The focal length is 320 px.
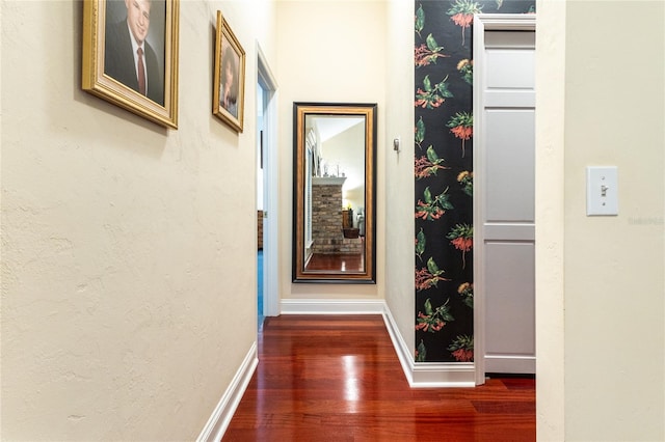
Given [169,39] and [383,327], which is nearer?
[169,39]

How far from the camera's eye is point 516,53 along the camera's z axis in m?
1.95

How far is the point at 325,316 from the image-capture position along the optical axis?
312cm

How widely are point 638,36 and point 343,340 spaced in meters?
2.37

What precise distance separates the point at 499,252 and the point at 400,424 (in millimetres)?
1141

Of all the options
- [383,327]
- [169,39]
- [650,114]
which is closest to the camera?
[650,114]

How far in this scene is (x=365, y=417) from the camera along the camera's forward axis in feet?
5.39

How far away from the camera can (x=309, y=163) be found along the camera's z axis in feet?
10.4

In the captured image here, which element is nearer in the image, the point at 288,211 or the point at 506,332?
the point at 506,332

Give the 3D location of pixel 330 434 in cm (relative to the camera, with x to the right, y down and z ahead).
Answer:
(-1, 102, 153)

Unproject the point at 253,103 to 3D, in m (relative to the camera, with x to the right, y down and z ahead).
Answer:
(-0.54, -0.80, 2.16)

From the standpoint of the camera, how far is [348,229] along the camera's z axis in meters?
3.22

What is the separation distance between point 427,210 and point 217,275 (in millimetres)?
1228

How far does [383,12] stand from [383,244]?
2.28m

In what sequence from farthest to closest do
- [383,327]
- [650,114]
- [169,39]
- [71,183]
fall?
[383,327], [169,39], [650,114], [71,183]

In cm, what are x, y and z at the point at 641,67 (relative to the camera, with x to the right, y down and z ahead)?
(76, -38, 79)

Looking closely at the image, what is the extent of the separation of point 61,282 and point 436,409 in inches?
70.0

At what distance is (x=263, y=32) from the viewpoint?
2457 mm

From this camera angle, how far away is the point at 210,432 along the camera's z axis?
137 centimetres

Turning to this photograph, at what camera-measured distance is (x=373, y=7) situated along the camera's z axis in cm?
313

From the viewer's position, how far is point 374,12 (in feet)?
10.3

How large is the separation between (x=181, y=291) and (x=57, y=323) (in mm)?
508
